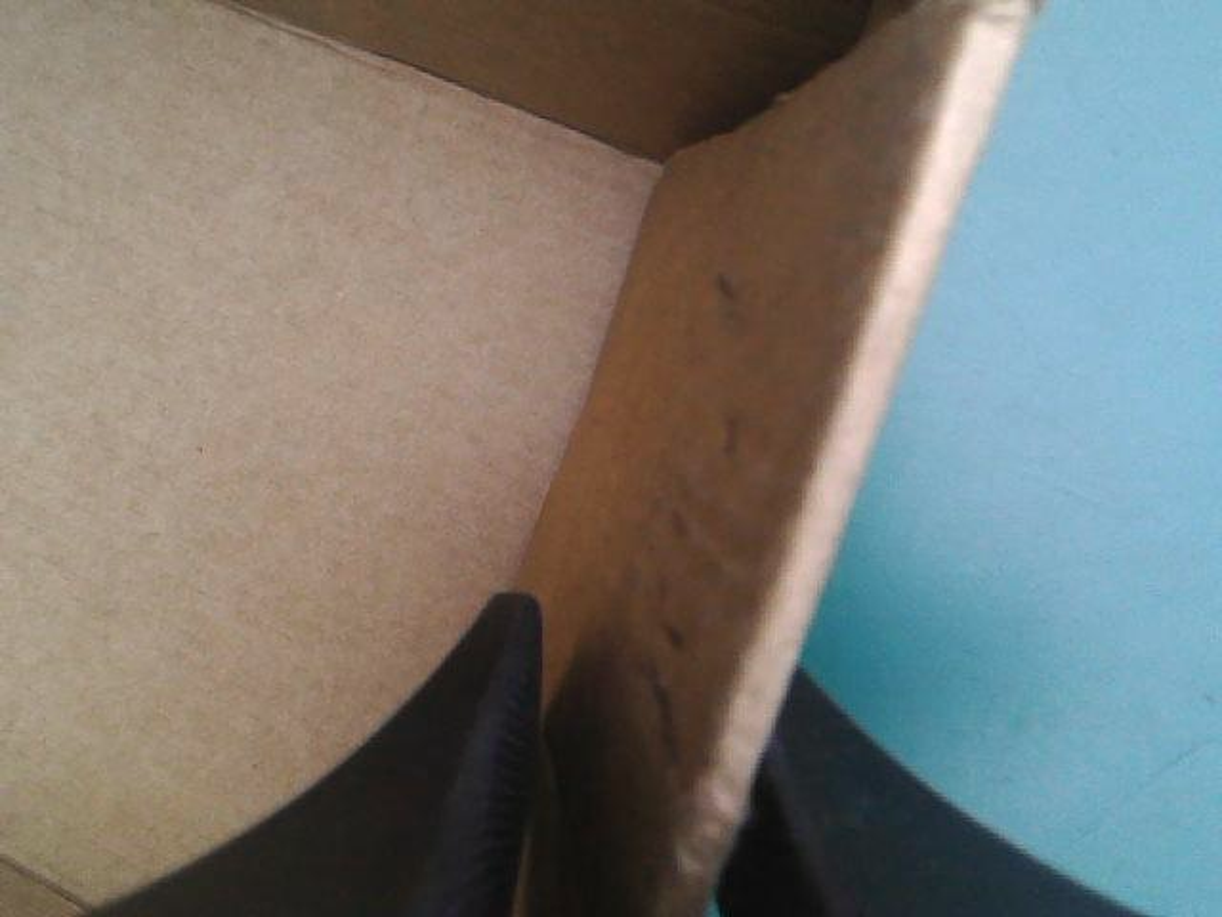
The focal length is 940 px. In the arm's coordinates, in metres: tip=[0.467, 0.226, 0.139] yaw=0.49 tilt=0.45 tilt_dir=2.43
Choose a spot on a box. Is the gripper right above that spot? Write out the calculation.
Box: pixel (413, 306)
Where the gripper would land: (619, 662)
Offset right in the image ≈ -0.046 m
Offset up in the image ≈ 0.054 m
Image right, in the arm's axes = (cos(yaw), sin(yaw)) = (cos(0.49), sin(0.49)) = (0.882, 0.471)
Image up, in the arm's axes = (-sin(yaw), cos(yaw)) = (-0.471, 0.882)
Move = offset right × image right + offset up × image up = -0.046 × (0.882, 0.471) + 0.054 × (-0.471, 0.882) = (-0.066, 0.026) m
Target = tip + move = (0.467, 0.226) + (-0.066, 0.026) = (0.401, 0.252) m
Distance to move = √((-0.066)² + 0.026²) = 0.071 m
Lined up (within 0.02 m)? 0.071 ≥ 0.02, so no
